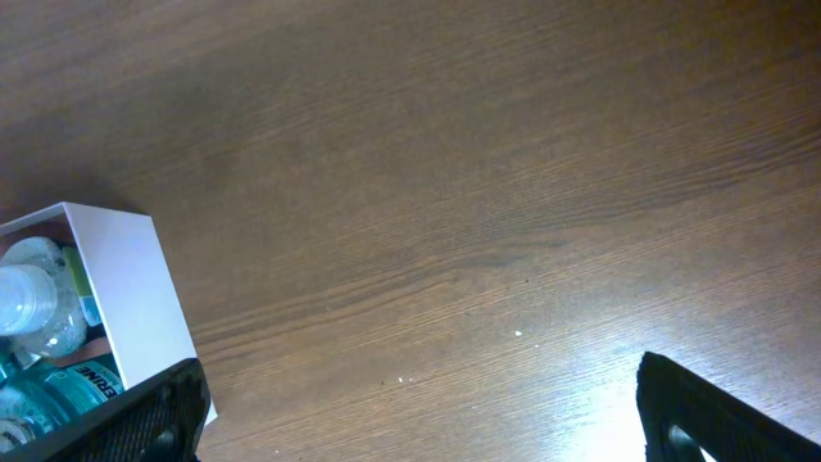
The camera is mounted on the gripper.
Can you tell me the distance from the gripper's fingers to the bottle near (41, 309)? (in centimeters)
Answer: 27.8
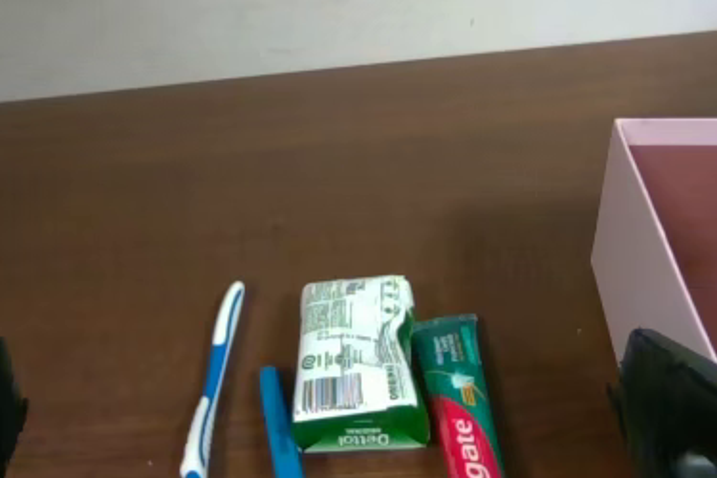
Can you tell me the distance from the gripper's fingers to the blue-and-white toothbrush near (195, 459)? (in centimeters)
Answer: 19.5
